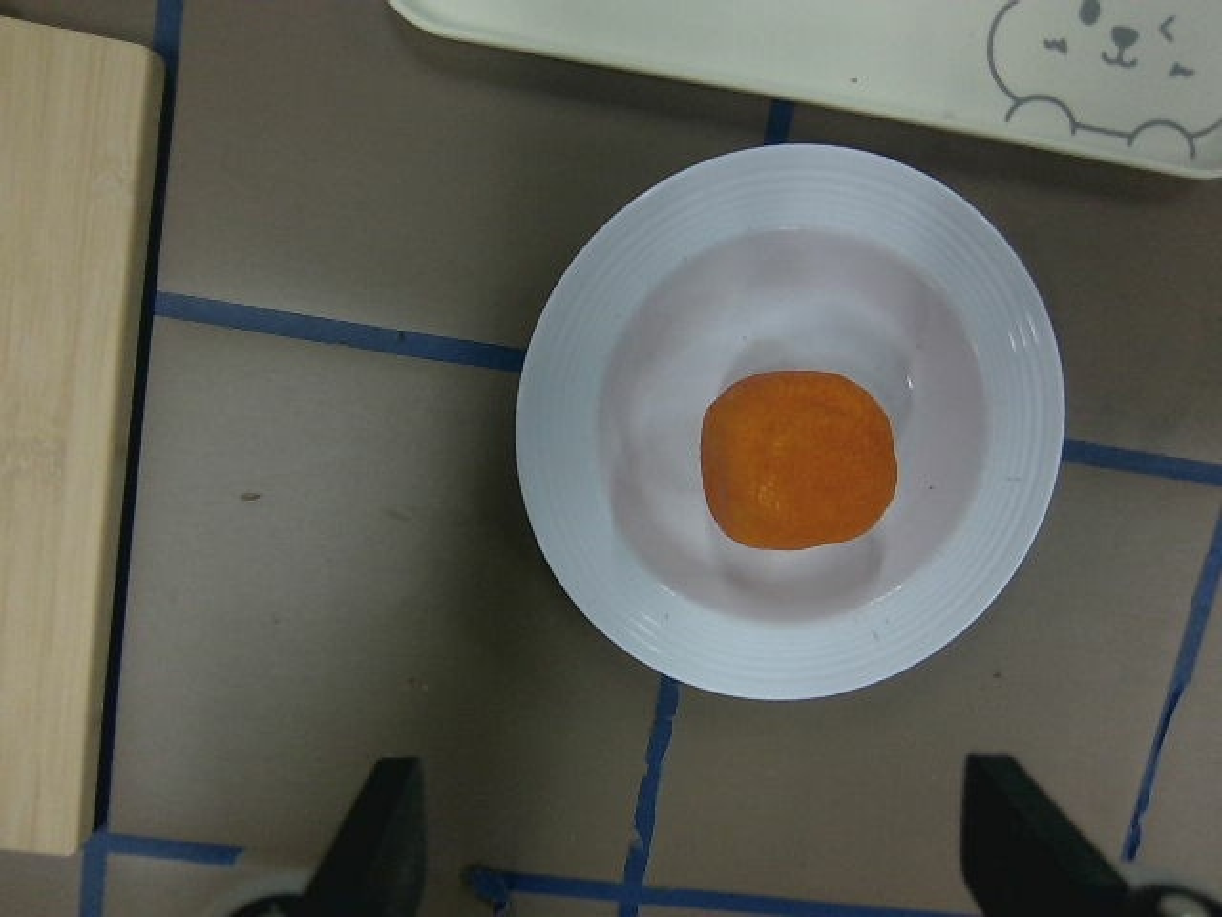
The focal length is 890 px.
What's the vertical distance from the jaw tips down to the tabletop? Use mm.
227 millimetres
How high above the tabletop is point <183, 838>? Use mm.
0 millimetres
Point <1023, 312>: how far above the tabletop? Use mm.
32 millimetres
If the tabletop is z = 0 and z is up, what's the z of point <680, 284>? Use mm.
24 millimetres
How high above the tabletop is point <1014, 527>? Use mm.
31 millimetres
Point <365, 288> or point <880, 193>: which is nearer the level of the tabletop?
point <365, 288>
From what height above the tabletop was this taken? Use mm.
375 millimetres
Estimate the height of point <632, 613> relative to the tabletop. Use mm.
31 millimetres
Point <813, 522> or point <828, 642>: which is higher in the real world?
point <813, 522>
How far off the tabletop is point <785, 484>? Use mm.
71 millimetres
